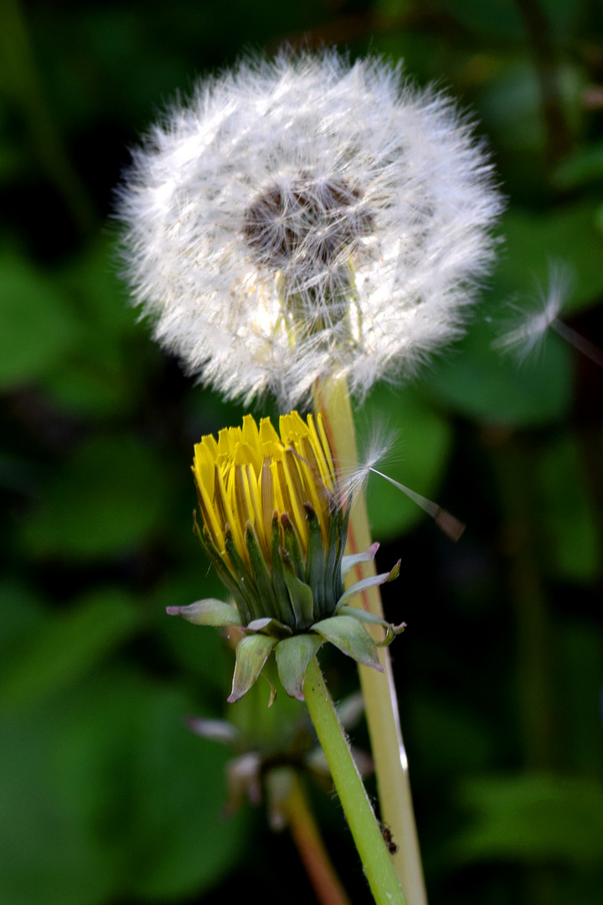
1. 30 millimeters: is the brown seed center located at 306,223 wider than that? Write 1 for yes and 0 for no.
0
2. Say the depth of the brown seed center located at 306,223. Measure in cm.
15.4
